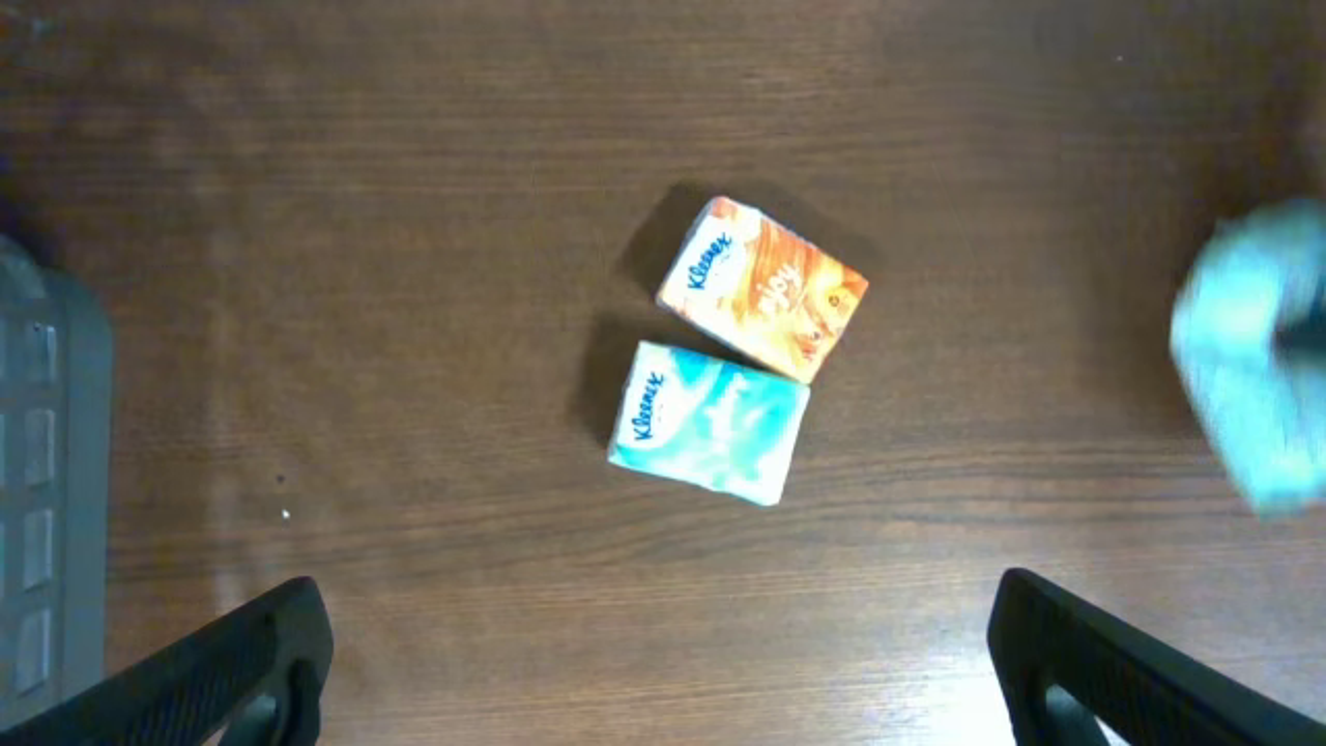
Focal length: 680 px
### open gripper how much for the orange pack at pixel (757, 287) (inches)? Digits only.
3.0

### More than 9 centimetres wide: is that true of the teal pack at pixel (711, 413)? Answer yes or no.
No

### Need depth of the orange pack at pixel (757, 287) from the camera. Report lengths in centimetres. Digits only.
28.2

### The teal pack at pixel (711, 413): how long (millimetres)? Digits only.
71

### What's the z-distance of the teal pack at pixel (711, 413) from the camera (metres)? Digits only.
0.273

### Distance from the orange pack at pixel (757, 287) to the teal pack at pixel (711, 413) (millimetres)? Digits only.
56

